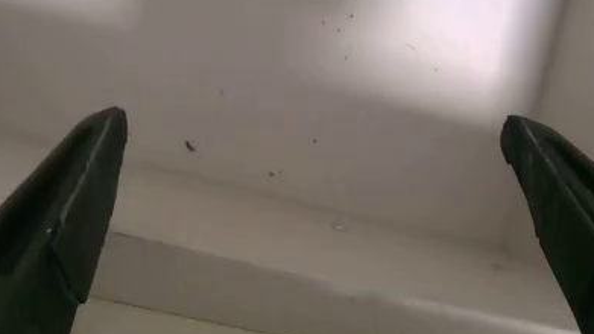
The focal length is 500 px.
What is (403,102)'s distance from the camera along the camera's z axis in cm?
28.2

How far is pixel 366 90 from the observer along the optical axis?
27.8 cm

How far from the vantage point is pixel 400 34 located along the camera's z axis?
276mm

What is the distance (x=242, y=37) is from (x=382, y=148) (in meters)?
0.100

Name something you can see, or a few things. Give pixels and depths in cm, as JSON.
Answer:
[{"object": "drawer floor", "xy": [300, 5], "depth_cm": 26.7}]

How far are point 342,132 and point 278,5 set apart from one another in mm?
79

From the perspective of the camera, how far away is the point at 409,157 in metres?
0.285

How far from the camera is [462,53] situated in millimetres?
282

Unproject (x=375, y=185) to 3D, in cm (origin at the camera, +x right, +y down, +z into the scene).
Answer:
(4.5, 1.1, 28.5)

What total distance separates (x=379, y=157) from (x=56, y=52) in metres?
0.182

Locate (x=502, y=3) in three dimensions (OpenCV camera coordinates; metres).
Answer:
(0.117, -0.093, 0.280)

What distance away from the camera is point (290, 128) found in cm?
27.4

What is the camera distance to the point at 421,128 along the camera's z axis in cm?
28.5

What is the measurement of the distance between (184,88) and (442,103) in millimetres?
146

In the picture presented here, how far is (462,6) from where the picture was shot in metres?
0.278
